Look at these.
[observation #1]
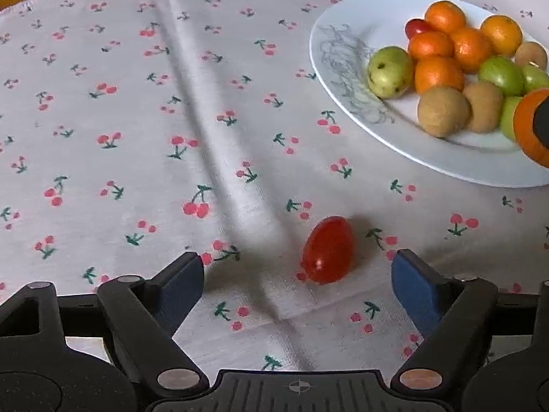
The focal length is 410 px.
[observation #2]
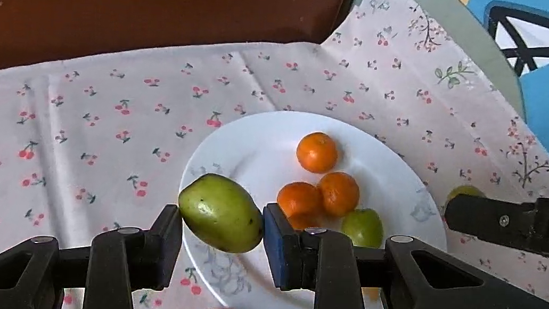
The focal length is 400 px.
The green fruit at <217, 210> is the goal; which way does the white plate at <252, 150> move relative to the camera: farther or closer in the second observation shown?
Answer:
closer
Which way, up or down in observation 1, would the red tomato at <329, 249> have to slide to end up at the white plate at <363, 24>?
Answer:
up
